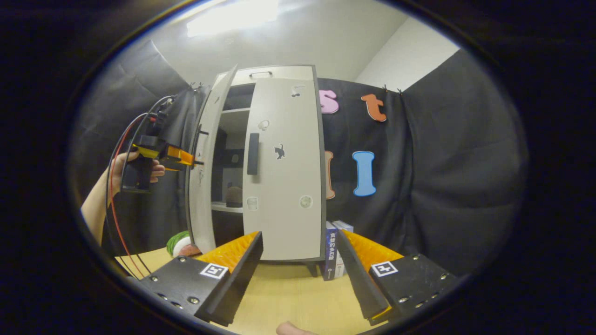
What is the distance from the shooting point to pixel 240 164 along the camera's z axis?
0.810 metres

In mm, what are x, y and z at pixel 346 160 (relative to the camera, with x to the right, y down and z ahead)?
(289, -75, 863)

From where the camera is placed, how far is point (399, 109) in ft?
2.948

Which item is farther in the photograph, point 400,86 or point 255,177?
point 400,86

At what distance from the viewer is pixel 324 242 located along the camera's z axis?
0.451 meters

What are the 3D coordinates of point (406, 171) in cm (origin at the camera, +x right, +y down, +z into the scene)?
(76.9, 0.2, 86.4)

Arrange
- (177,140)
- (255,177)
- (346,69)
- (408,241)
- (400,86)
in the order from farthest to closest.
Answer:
(346,69) > (400,86) > (408,241) > (177,140) > (255,177)

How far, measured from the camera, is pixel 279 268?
52.1 cm

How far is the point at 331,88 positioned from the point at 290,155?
808mm

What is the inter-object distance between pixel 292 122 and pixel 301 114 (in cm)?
5.4

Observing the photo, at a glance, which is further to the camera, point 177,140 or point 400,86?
point 400,86

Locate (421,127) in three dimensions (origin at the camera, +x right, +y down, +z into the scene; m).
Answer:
(0.898, -0.365, 0.764)

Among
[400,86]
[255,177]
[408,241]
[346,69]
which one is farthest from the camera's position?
[346,69]

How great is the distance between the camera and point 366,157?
0.866m

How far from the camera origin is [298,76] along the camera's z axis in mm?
602

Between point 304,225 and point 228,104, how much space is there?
32.92 inches

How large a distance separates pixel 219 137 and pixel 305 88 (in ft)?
1.744

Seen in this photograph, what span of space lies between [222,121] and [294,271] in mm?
870

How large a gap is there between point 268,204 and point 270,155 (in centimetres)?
17.8

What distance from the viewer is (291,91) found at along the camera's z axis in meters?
0.523

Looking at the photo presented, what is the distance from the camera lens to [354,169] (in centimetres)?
86.0

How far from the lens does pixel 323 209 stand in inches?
18.65

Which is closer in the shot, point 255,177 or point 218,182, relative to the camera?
point 255,177
